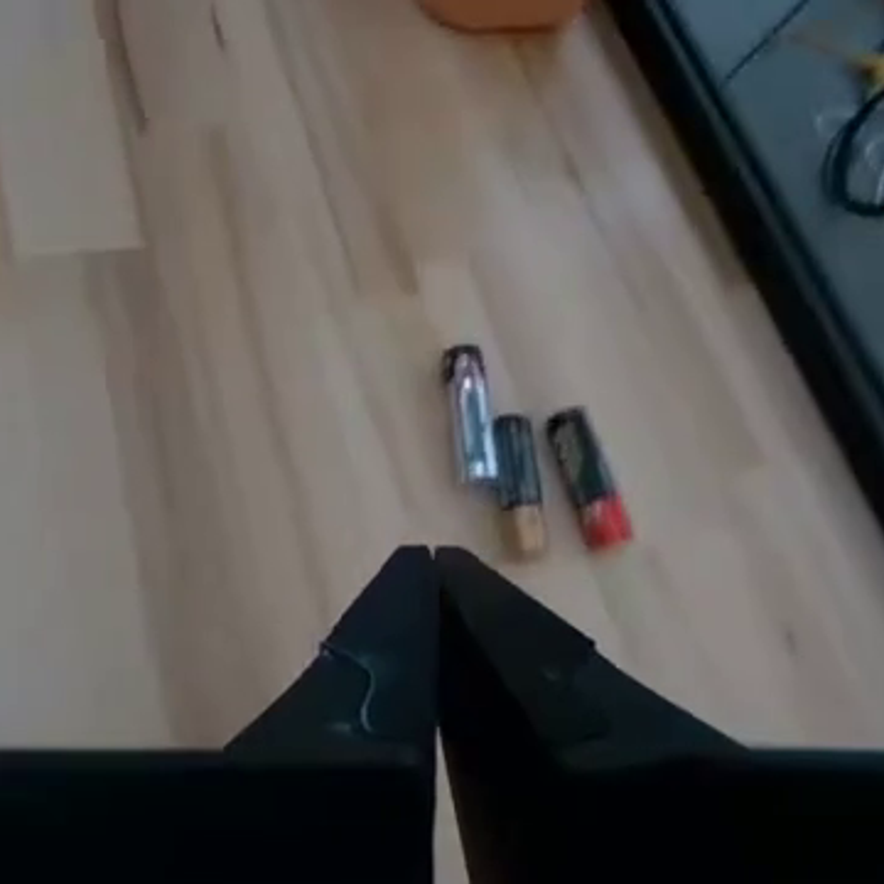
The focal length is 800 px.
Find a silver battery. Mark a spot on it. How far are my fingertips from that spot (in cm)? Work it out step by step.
Where the fingertips would meet: pixel (425, 582), depth: about 10.9 cm
Silver battery: pixel (465, 357), depth: about 27.3 cm
Forward = object depth - fingertip depth = 27.3 - 10.9 = 16.4 cm
Right of the fingertips: about 3.0 cm
Down from the fingertips: about -4.9 cm
Total distance = sqrt(forward^2 + right^2 + down^2) = sqrt(16.4^2 + 3.0^2 + (-4.9)^2) = 17.4 cm
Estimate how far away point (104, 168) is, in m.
0.28
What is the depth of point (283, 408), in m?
0.26
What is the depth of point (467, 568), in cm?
9.9
